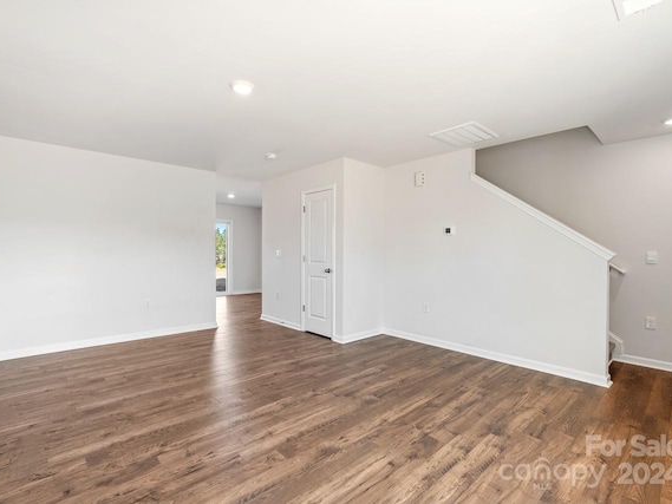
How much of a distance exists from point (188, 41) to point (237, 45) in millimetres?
290

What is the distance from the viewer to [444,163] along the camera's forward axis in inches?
173

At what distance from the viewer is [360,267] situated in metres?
4.82

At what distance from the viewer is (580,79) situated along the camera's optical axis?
98.9 inches

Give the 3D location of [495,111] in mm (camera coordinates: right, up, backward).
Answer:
(1420, 1254, -3087)

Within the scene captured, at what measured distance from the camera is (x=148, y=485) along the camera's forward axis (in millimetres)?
1751

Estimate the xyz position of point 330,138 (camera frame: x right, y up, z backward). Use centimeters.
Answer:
(-7, 125, -379)

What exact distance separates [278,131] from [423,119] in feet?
4.77

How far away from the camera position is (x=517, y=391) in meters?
3.06

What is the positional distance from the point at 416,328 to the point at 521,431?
235cm

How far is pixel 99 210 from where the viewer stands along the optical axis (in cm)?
439

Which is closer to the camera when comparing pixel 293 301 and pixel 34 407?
pixel 34 407

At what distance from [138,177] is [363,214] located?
124 inches

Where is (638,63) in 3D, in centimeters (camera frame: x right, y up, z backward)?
(199, 124, -230)

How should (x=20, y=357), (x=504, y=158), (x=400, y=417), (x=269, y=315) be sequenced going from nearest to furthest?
(x=400, y=417), (x=20, y=357), (x=504, y=158), (x=269, y=315)

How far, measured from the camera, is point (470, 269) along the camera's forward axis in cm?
418

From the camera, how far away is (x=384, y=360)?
3.85 m

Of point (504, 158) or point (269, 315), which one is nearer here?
point (504, 158)

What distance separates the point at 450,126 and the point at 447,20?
1655 millimetres

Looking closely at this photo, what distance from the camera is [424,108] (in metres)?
3.00

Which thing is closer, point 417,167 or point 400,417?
point 400,417

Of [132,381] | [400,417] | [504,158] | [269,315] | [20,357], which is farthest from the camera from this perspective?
[269,315]

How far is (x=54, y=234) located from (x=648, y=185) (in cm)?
676
